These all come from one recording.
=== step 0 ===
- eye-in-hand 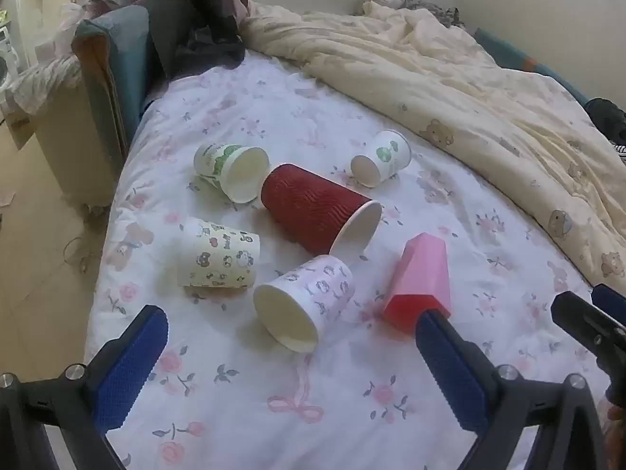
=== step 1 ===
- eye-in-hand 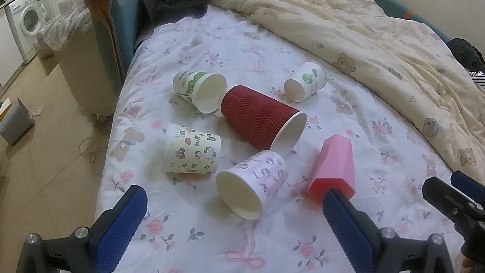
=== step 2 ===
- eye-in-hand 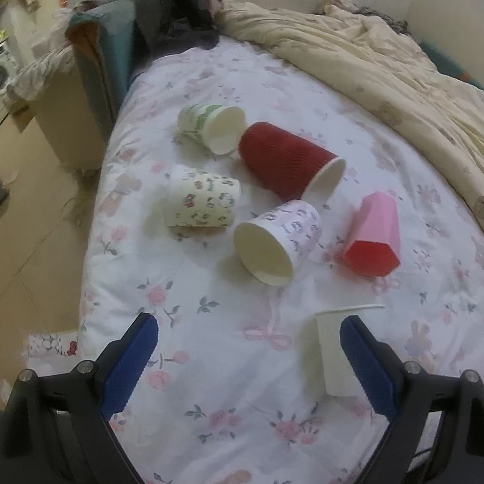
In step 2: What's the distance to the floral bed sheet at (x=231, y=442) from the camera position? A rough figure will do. 17 centimetres
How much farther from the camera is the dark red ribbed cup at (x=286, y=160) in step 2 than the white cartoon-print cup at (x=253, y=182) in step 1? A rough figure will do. 3 centimetres
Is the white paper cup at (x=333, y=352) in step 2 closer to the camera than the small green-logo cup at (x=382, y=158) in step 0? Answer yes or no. yes
